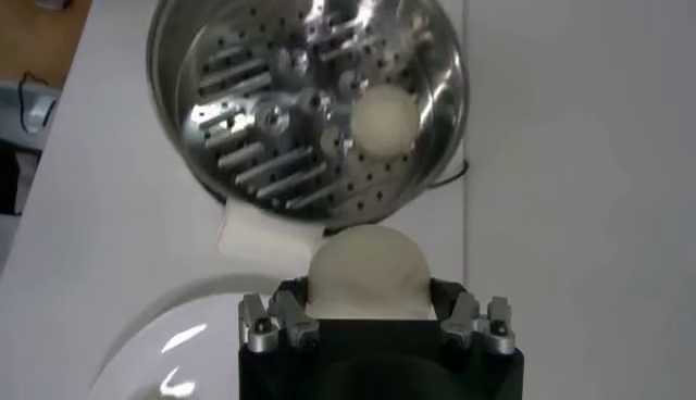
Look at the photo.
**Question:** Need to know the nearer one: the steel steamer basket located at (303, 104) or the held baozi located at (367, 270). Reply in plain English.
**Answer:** Of the two, the steel steamer basket located at (303, 104) and the held baozi located at (367, 270), the one nearest the camera is the held baozi.

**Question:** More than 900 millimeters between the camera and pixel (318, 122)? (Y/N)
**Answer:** N

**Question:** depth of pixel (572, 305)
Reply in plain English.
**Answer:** Pixel (572, 305) is at a depth of 569 millimeters.

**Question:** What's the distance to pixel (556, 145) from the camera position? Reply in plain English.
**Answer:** Relative to the camera, pixel (556, 145) sits at a depth of 637 millimeters.

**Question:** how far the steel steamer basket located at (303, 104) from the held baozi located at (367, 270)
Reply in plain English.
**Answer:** The 3D distance between the steel steamer basket located at (303, 104) and the held baozi located at (367, 270) comes to 232 millimeters.

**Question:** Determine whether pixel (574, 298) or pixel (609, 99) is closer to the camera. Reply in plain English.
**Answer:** Of the two, pixel (574, 298) and pixel (609, 99), the one nearest the camera is pixel (574, 298).

